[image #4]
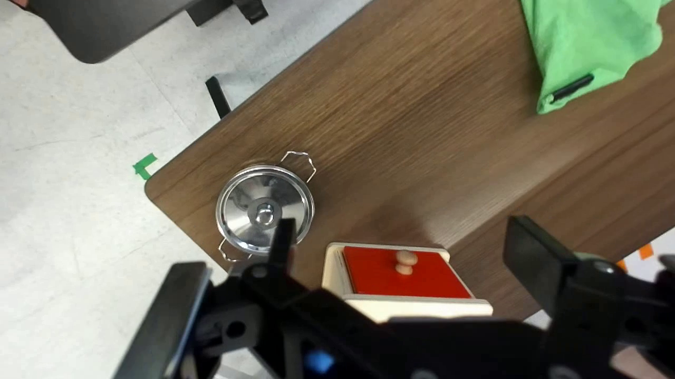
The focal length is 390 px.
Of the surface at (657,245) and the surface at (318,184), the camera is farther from the surface at (657,245).
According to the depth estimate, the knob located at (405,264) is 15.6 inches from the camera.
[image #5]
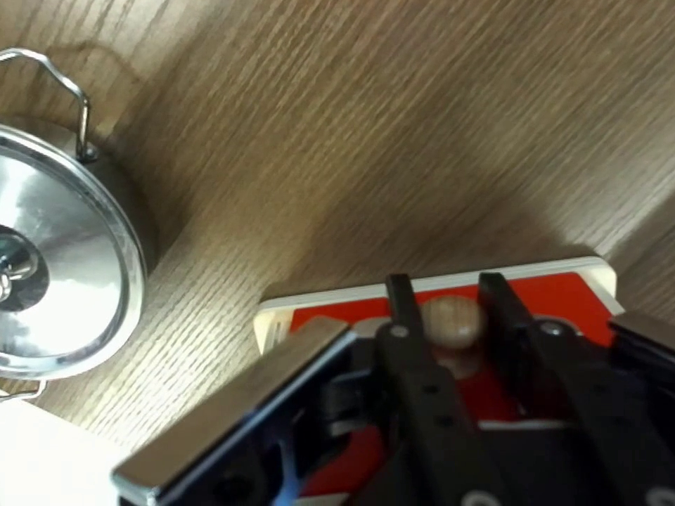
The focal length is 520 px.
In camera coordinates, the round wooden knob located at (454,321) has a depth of 5.5 inches.
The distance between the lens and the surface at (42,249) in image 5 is 7.3 inches.
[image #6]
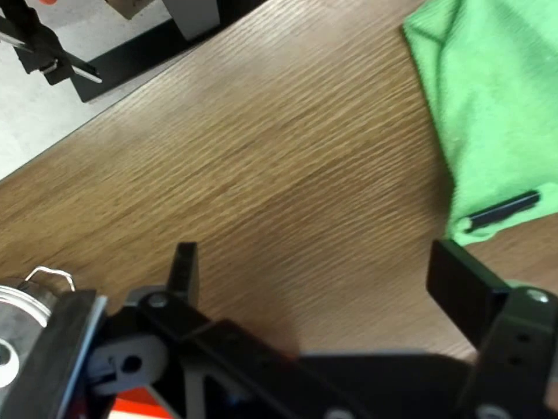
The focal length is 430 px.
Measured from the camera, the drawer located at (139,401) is 11.9 inches away.
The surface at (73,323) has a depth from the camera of 3.9 inches.
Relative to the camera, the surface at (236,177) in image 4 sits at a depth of 15.2 inches.
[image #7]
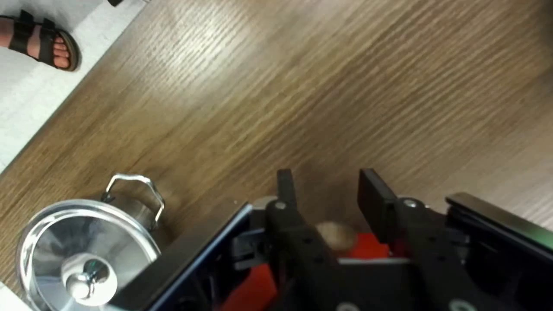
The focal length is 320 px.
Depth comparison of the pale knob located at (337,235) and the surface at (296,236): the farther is the pale knob located at (337,235).
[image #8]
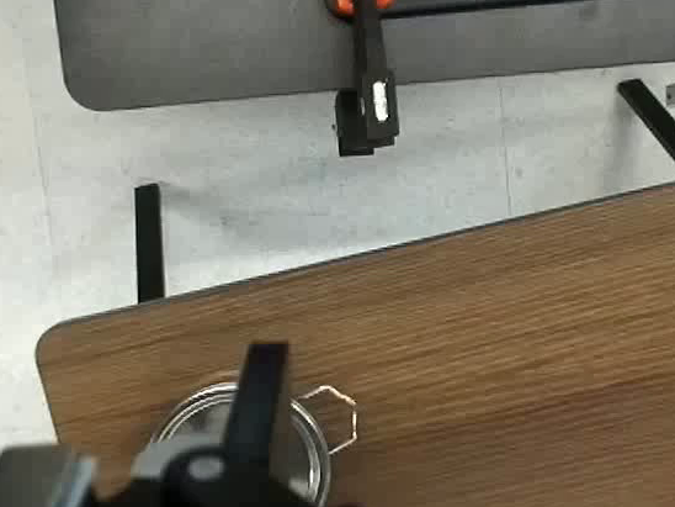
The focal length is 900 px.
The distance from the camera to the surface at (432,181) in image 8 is 48.3 inches.
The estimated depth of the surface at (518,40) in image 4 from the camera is 15.4 inches.
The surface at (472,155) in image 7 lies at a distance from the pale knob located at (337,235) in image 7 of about 3.8 inches.
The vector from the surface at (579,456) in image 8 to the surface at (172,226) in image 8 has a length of 31.6 inches.
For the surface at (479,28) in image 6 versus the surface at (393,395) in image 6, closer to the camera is the surface at (393,395) in image 6.
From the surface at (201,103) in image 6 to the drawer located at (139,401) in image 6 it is 8.5 inches.
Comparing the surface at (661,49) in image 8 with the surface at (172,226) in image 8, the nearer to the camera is the surface at (661,49) in image 8.
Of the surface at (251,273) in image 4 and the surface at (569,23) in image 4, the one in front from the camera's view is the surface at (251,273) in image 4.
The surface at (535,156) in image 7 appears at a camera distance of 7.4 inches.
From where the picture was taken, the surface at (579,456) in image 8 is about 20.7 inches away.
